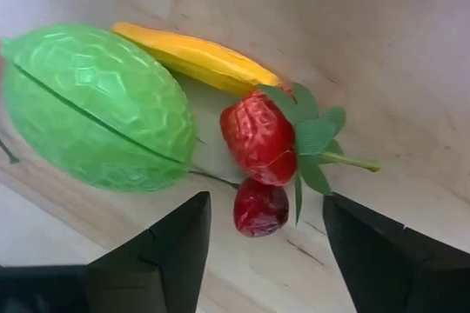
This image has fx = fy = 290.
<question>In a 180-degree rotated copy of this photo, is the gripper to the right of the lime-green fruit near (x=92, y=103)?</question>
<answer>No.</answer>
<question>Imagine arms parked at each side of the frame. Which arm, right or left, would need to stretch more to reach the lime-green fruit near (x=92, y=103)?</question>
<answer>Right.</answer>
